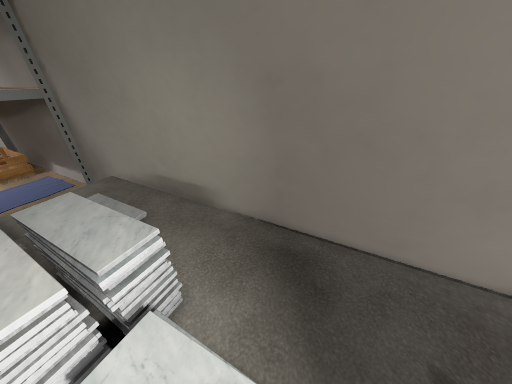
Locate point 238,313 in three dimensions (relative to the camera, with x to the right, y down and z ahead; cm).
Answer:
(-3.7, 25.6, 40.8)

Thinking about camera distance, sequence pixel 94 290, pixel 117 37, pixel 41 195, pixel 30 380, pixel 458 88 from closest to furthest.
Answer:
pixel 30 380, pixel 94 290, pixel 458 88, pixel 117 37, pixel 41 195

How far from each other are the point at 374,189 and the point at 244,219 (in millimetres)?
404

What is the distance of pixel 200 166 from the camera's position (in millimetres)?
713

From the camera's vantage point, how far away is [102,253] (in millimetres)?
295

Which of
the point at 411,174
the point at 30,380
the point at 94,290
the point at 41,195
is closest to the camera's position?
the point at 30,380

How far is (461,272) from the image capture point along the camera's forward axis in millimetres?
469

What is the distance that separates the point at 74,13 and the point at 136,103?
1.089ft

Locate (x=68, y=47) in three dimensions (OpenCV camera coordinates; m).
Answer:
(-0.723, -0.557, 0.748)

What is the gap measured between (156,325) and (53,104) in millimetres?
1231

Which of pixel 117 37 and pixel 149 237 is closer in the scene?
pixel 149 237

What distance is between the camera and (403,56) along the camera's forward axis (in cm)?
34.9

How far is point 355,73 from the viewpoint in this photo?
15.38 inches

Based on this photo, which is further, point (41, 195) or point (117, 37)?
point (41, 195)

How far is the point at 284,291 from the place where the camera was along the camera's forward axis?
0.45 metres

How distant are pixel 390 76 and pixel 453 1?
0.11 metres

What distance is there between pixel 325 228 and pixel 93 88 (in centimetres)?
104.4

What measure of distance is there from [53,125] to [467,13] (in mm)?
1689

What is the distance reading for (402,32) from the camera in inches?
13.25

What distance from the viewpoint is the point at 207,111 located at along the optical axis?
591 mm

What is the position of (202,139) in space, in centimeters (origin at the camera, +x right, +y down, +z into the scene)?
(-18.0, -17.6, 65.1)

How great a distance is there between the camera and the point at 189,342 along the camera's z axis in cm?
24.4

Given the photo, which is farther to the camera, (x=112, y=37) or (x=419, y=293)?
(x=112, y=37)
